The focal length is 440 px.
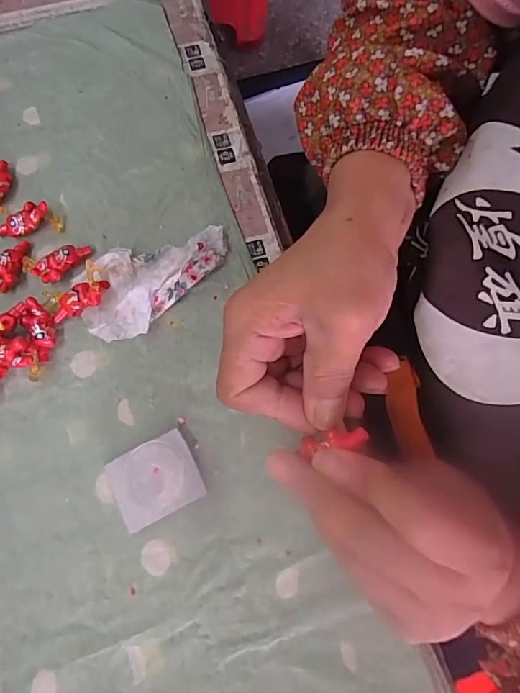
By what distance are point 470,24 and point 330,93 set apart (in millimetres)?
98

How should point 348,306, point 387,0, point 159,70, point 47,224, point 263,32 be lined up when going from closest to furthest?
point 348,306 → point 387,0 → point 47,224 → point 159,70 → point 263,32

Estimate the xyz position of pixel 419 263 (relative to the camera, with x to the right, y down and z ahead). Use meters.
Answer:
(0.103, -0.057, 0.302)

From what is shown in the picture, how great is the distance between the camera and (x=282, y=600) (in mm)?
280

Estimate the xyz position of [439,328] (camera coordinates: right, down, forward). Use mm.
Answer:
(107, -14, 290)

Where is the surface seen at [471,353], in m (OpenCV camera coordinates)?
(0.123, 0.001, 0.287)

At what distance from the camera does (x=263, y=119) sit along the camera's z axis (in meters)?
1.20

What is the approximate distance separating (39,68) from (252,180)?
210 mm

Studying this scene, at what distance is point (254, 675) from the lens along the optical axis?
0.27m

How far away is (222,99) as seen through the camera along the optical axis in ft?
1.11

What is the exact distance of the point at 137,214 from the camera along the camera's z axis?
31.2 cm

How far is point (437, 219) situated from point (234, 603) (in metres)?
0.25

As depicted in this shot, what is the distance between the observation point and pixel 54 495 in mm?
273

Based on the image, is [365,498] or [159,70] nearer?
[365,498]

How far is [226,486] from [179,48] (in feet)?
1.14

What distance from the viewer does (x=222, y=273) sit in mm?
314

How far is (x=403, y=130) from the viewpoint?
0.803ft

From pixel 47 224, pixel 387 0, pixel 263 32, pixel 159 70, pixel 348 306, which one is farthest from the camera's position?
pixel 263 32

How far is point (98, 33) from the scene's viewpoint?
13.16 inches

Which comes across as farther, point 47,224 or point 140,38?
point 140,38

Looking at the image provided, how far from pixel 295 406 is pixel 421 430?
0.13 meters

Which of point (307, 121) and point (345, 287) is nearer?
point (345, 287)

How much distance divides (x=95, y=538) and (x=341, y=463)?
0.503 feet
